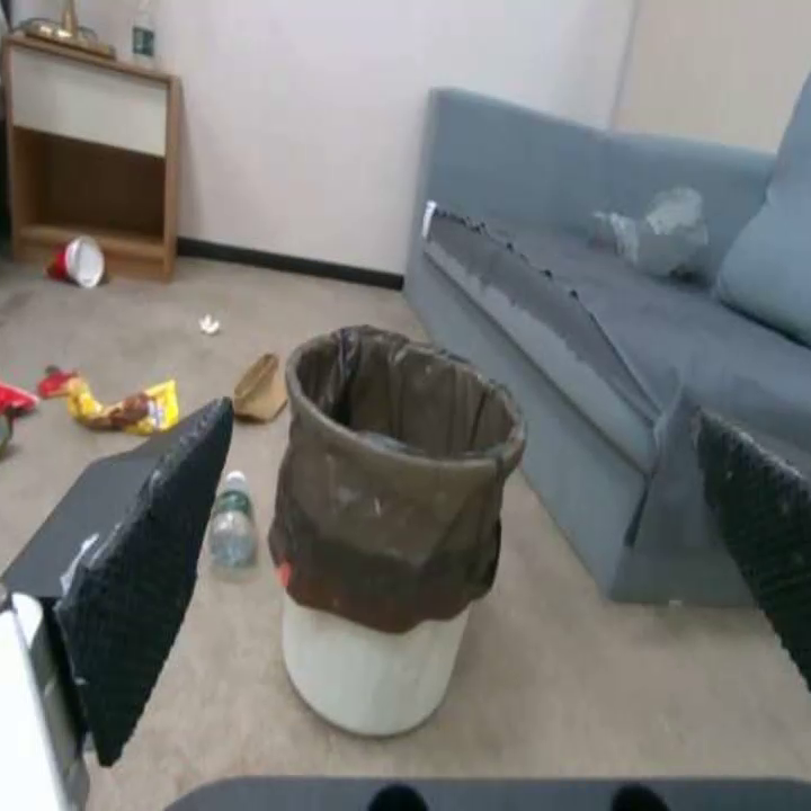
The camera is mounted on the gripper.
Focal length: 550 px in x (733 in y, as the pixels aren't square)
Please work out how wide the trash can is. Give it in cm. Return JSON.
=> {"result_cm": 21.6}
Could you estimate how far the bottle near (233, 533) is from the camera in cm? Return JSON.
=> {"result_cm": 68.7}
